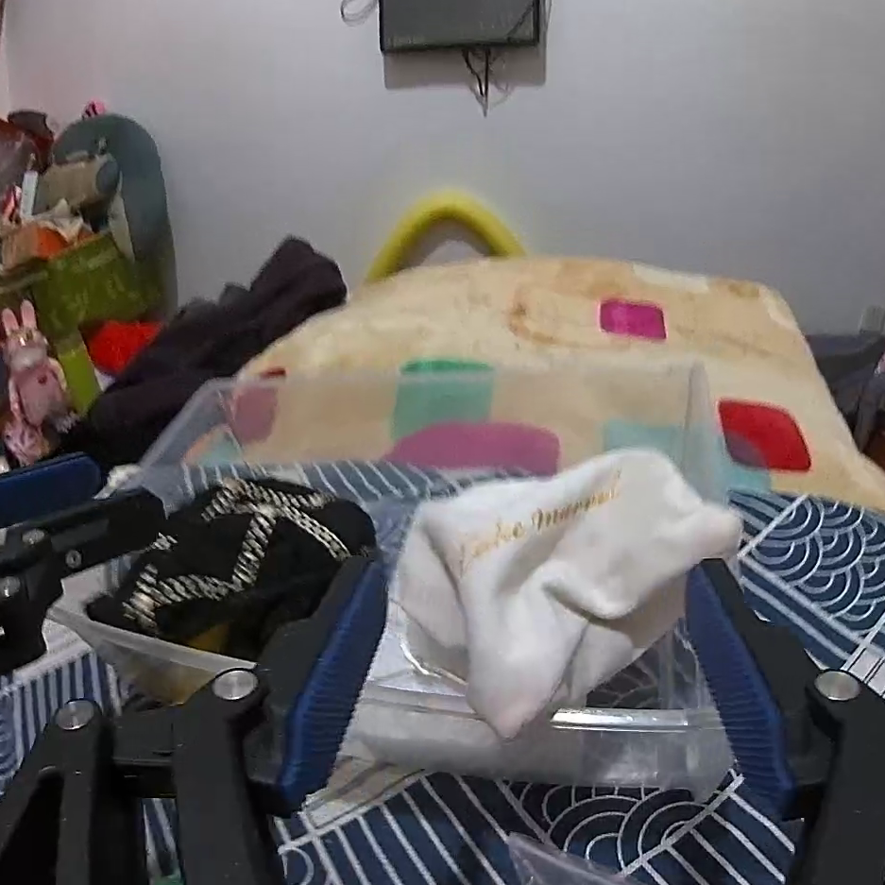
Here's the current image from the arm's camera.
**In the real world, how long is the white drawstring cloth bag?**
10.5 centimeters.

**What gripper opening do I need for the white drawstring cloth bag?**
7.0 centimeters.

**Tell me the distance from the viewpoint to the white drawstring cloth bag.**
16.6 centimeters.

